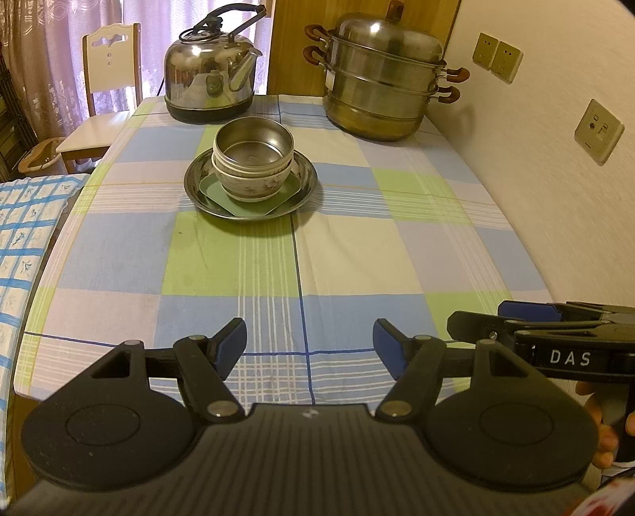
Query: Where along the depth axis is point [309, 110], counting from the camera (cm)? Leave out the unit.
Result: 71
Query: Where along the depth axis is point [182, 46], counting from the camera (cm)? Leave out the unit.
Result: 49
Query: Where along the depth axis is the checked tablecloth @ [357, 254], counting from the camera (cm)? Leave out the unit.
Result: 42
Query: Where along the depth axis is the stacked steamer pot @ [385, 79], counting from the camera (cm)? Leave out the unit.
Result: 52
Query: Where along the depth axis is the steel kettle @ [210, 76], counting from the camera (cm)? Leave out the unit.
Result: 53
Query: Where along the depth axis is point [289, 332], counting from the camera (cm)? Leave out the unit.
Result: 33
